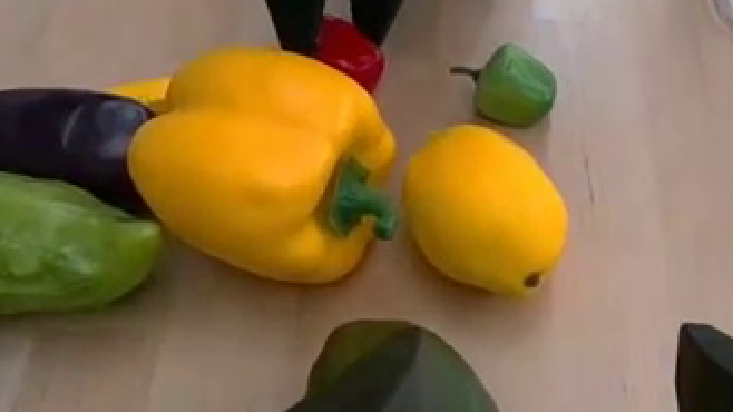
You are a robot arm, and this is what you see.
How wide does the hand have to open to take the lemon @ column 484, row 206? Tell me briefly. Just about 6.3 centimetres.
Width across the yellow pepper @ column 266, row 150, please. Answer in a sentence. I'd estimate 8.4 centimetres.
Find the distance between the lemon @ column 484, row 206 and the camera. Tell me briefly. Looks like 24.1 centimetres.
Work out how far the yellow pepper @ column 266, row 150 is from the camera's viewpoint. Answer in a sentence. It's about 22.4 centimetres away.
